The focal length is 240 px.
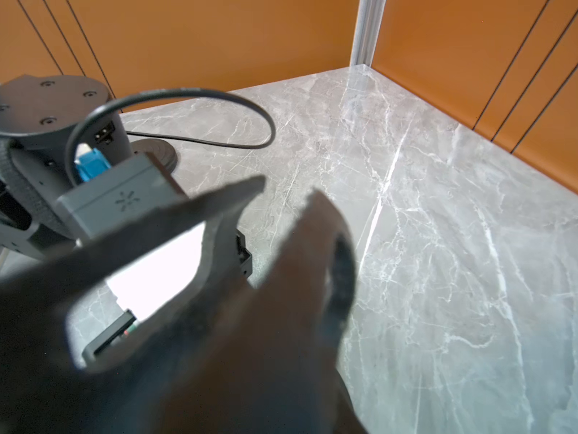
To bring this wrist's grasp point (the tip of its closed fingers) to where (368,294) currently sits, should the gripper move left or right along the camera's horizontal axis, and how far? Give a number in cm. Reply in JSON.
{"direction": "right", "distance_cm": 8.6}

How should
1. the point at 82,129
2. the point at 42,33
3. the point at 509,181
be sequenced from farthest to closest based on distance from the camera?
the point at 42,33, the point at 509,181, the point at 82,129

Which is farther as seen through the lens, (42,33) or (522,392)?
(42,33)

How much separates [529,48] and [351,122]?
0.249m

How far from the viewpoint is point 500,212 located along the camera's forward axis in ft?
1.057

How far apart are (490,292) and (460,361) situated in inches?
3.11

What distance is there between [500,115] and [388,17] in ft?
1.069

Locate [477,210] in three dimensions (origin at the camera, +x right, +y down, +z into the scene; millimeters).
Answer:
(232, -8, 324)

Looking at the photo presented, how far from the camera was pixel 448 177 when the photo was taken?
1.190 ft

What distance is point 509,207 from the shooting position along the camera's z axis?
0.327 m

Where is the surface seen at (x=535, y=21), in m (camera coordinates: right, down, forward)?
(0.335, -0.248, 0.358)

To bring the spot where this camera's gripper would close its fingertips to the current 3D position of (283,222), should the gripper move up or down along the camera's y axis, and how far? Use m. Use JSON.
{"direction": "up", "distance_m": 0.043}

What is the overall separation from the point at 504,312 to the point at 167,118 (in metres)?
0.567

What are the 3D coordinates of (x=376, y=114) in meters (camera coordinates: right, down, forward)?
(0.164, -0.182, 0.475)

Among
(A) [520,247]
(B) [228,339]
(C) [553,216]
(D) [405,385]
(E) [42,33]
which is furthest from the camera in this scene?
(E) [42,33]

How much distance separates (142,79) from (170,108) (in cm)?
9.5

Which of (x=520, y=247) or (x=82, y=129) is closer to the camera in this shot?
(x=82, y=129)

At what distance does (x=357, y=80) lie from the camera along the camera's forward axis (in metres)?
0.570

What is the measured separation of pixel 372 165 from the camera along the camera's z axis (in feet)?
1.245

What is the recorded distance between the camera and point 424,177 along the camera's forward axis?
363 millimetres

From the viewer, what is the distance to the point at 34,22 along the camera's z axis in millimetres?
384

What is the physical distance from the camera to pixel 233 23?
506 mm

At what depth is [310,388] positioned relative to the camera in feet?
0.244

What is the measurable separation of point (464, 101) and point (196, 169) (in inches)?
19.45

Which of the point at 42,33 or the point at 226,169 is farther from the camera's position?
the point at 42,33

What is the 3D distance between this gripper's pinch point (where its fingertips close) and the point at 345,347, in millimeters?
148

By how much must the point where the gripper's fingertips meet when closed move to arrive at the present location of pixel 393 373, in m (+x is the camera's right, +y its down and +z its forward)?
(0.093, 0.071, 0.115)
